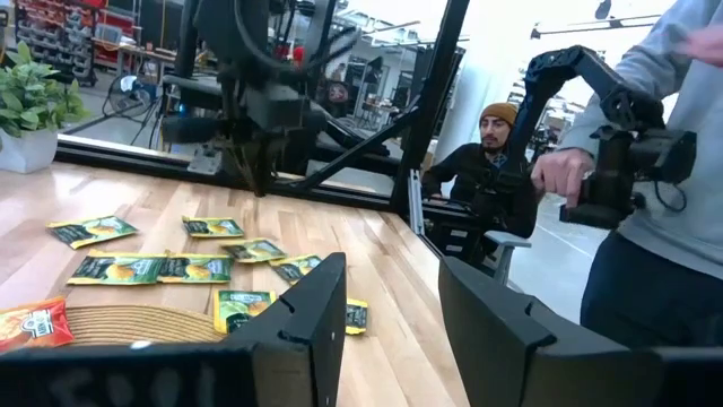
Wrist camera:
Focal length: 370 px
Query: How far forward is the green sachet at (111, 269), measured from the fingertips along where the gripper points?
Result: 24.8 cm.
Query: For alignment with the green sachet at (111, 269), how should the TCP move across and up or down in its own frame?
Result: Left by 28.6 cm, down by 14.2 cm.
